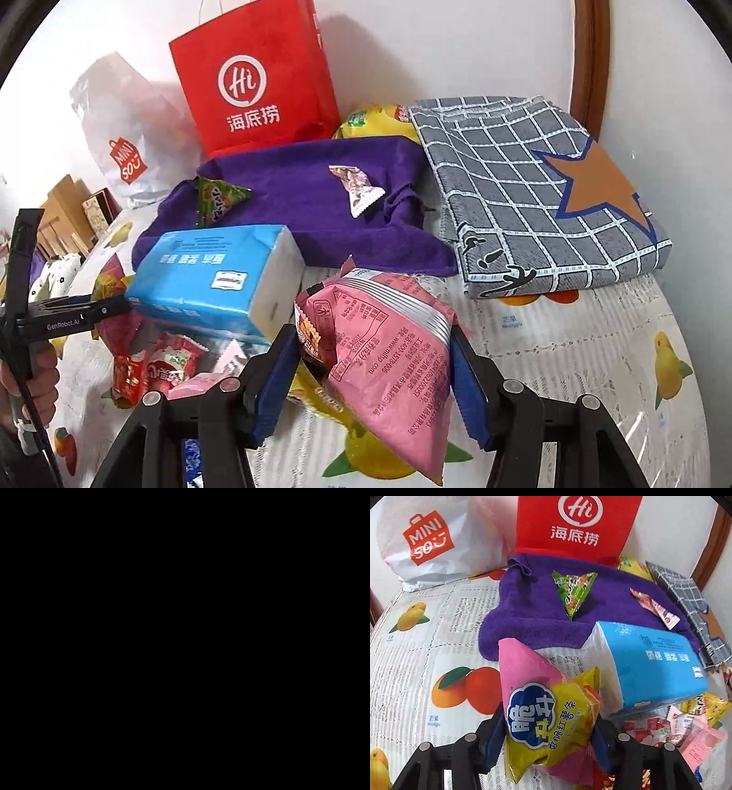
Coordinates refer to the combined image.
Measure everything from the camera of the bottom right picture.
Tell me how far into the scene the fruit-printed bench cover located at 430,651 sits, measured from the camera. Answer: 163 mm
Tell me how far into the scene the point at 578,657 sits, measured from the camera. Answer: 190 mm
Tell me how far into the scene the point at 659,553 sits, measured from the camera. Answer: 406 mm
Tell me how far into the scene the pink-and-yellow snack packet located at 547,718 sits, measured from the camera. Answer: 83 mm
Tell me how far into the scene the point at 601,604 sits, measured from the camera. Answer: 268 mm
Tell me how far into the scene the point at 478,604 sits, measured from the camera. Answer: 228 mm
